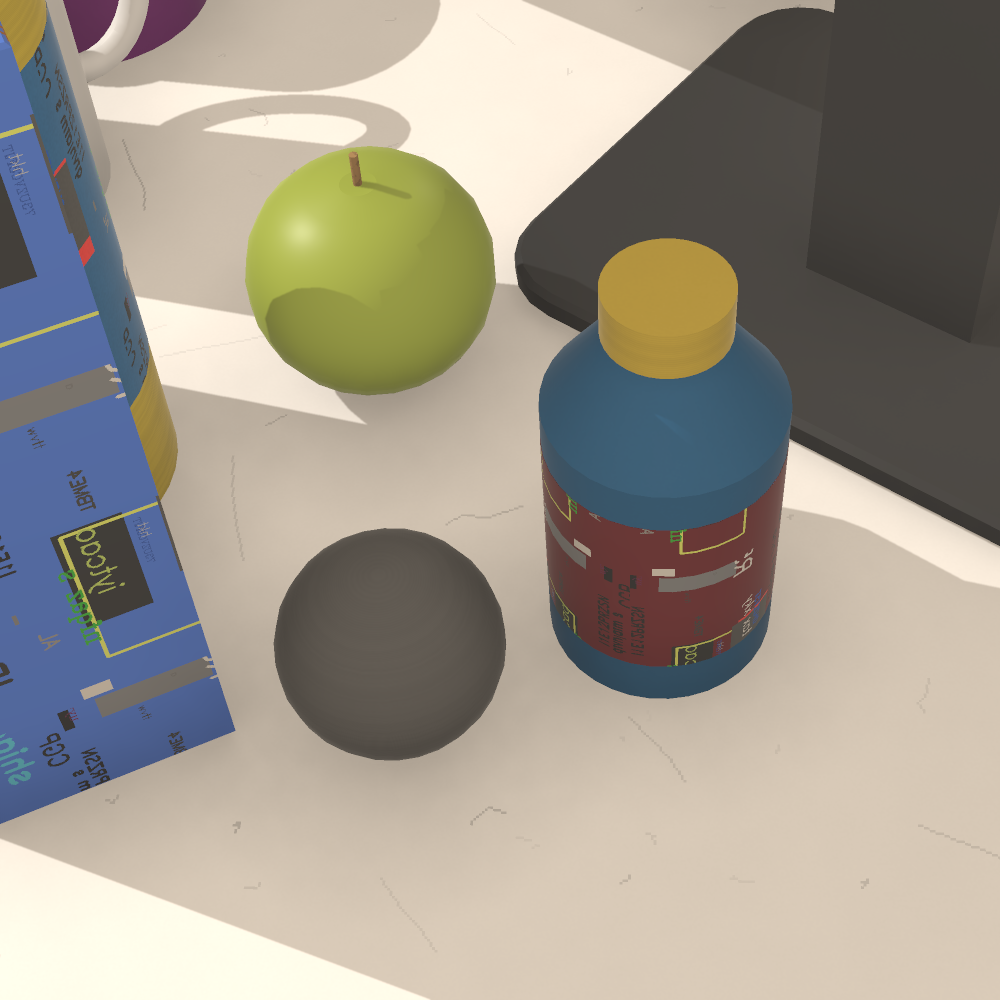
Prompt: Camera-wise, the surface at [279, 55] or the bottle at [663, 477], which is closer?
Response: bottle at [663, 477]

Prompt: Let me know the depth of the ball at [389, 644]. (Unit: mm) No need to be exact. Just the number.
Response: 405

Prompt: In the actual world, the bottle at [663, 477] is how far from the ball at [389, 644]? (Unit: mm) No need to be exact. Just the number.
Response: 74

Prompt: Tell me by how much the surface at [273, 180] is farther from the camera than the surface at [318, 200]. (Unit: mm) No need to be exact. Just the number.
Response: 105

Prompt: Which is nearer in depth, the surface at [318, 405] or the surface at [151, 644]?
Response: surface at [151, 644]

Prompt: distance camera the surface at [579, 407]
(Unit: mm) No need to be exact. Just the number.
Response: 394

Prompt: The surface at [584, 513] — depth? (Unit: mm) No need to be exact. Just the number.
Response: 405

